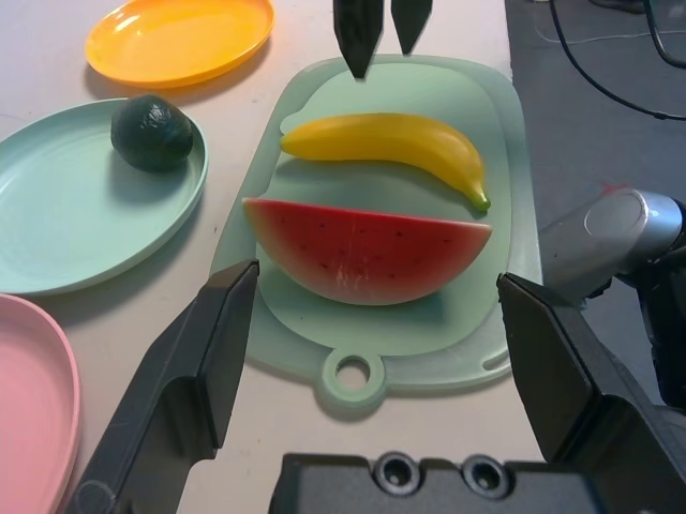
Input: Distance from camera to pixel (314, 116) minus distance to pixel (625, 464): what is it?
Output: Roughly 30.7 cm.
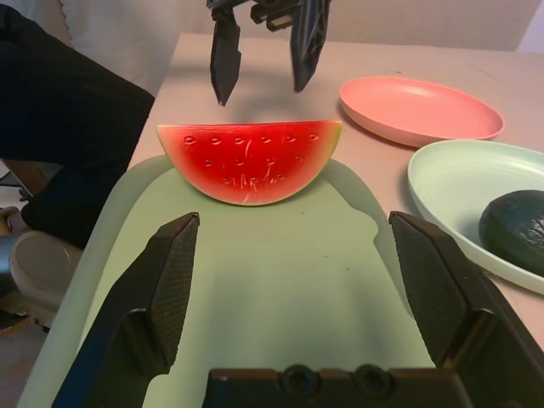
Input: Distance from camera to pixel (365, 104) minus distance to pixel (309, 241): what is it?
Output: Roughly 18.4 cm.
